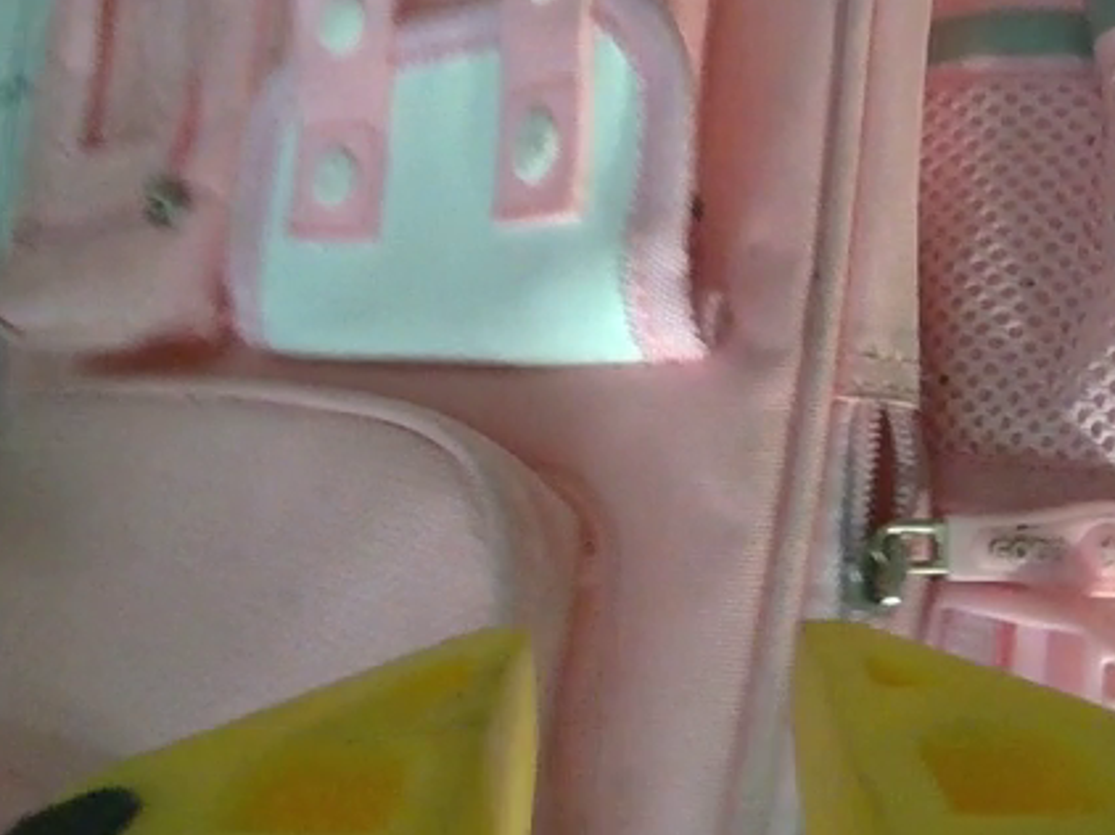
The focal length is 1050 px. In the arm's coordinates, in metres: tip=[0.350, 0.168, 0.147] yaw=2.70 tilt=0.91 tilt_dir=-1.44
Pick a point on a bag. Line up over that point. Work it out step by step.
Bag: pixel (516, 212)
Going straight down, the gripper lands at: (955, 633)
Error right in the image ≈ -0.061 m
Error up in the image ≈ 0.071 m
Image right, in the arm's axes = (cos(yaw), sin(yaw)) = (cos(2.70), sin(2.70)) = (-0.904, 0.427)
Image up, in the arm's axes = (-sin(yaw), cos(yaw)) = (-0.427, -0.904)
Move = error right · image right + error up · image up = -0.061 · (-0.904, 0.427) + 0.071 · (-0.427, -0.904) = (0.025, -0.090) m
Goal = tip + move = (0.350, 0.168) + (0.025, -0.090) = (0.375, 0.078) m
Length of the move = √(0.025² + (-0.090)²) = 0.093 m
Lined up already (within 0.02 m)? 0.093 ≥ 0.02, so no
